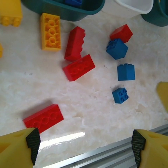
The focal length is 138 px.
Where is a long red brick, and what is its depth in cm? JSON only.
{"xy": [43, 118], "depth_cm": 23.8}
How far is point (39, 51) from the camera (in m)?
0.26
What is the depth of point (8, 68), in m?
0.23
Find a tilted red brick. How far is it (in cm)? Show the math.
Position in the image: (74, 42)
Edges: (71, 61), (78, 27)
Span in the image = sqrt((78 - 71)^2 + (61 - 27)^2) = 35 px
True span ≈ 6.8 cm
Depth = focal length * true span / span in the image = 138 * 6.8 / 35 = 26.8 cm
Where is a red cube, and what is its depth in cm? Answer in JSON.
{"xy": [121, 33], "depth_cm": 32.4}
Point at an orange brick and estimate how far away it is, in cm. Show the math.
Position in the image: (51, 31)
Edges: (49, 14), (51, 50)
Span in the image = sqrt((51 - 49)^2 + (50 - 14)^2) = 36 px
True span ≈ 6.6 cm
Depth = focal length * true span / span in the image = 138 * 6.6 / 36 = 25.3 cm
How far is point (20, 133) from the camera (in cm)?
8.1
